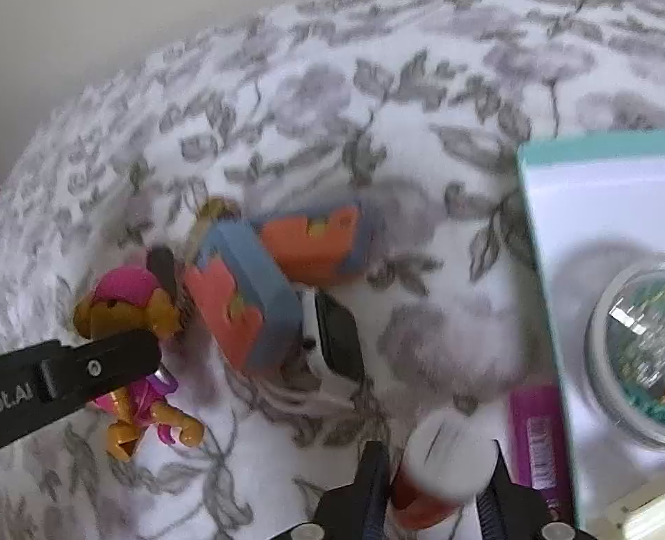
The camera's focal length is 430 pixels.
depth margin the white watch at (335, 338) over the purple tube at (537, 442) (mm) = 41
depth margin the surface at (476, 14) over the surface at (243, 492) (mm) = 100
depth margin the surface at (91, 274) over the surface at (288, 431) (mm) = 128
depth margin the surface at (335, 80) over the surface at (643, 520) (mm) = 201
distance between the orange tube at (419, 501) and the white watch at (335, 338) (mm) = 89
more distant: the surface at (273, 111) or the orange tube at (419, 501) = surface at (273, 111)
